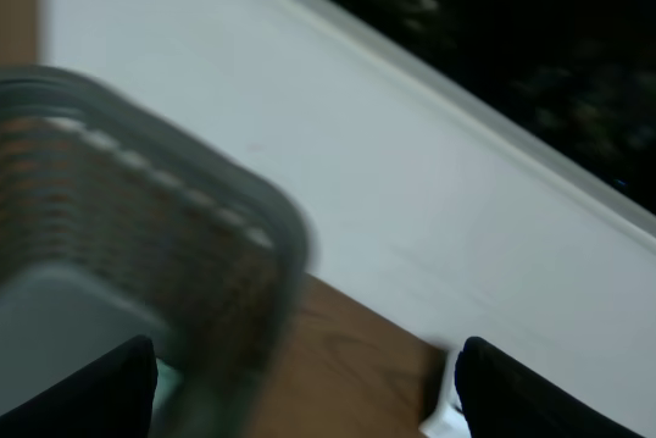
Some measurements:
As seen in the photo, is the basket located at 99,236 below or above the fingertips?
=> The basket located at 99,236 appears above the fingertips in the photo.
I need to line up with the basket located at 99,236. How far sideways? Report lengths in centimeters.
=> The sideways correction needed to align the end effector with the basket located at 99,236 is 23.1 centimeters to the left.
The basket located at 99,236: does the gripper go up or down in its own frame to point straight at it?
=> To aim directly at the basket located at 99,236, the end effector must shift, in its own frame, down.
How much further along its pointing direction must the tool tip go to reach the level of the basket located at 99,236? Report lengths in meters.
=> In the gripper's forward direction, the gap from the tips to the basket located at 99,236 measures 0.319 meters.
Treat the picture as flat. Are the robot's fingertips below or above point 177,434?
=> The robot's fingertips appear above point 177,434 in the picture.
